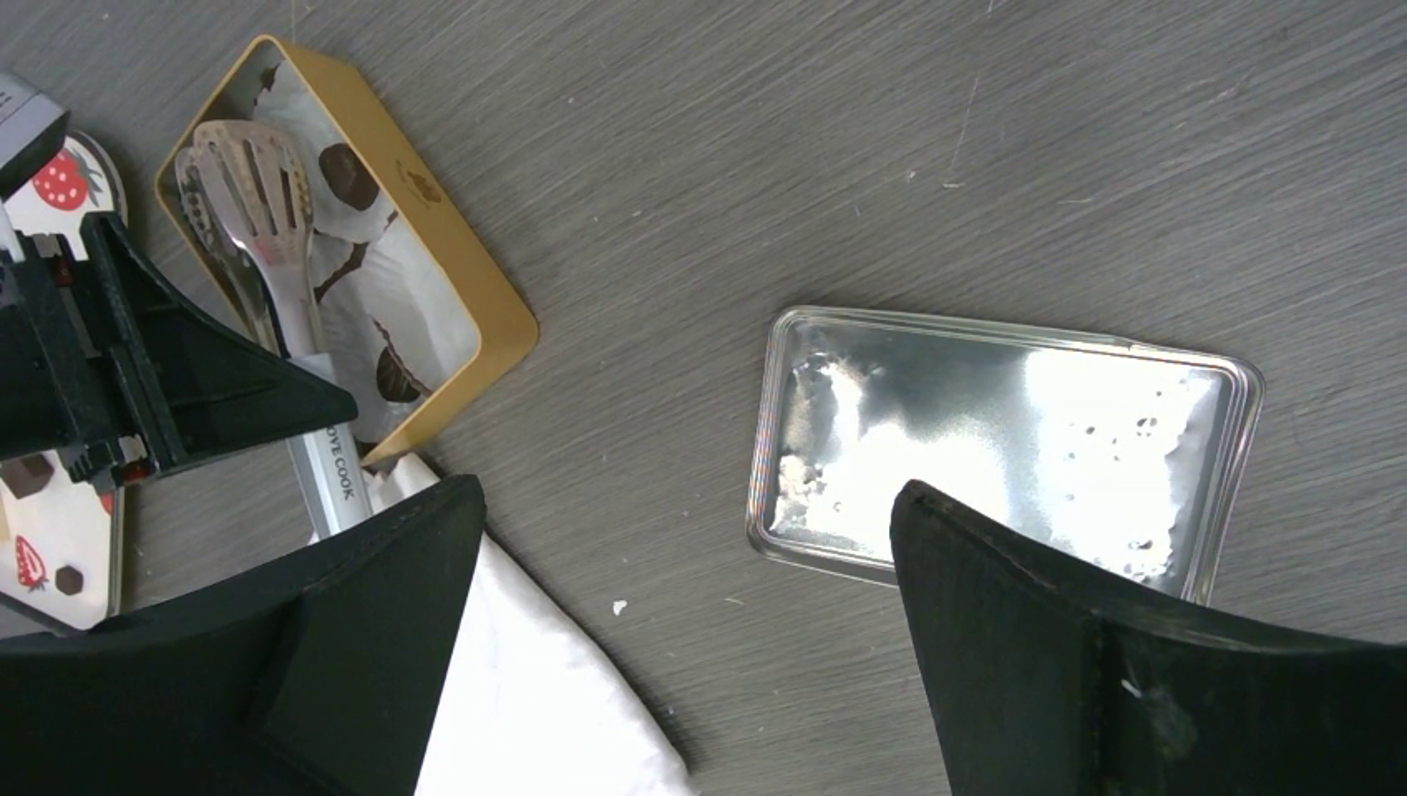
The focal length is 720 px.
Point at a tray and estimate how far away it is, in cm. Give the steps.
Pixel: (1077, 430)
Edges: (757, 434), (1237, 482)
Size in the image = sqrt((1237 - 757)**2 + (482 - 434)**2) = 482 px
Real size ~ 19.9 cm
Distance = focal length * real size / size in the image = 720 * 19.9 / 482 = 29.7 cm
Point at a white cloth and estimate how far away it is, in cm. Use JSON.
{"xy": [545, 730], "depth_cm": 38.6}
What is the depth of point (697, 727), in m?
0.383
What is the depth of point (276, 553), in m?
0.460
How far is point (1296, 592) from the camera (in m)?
0.286
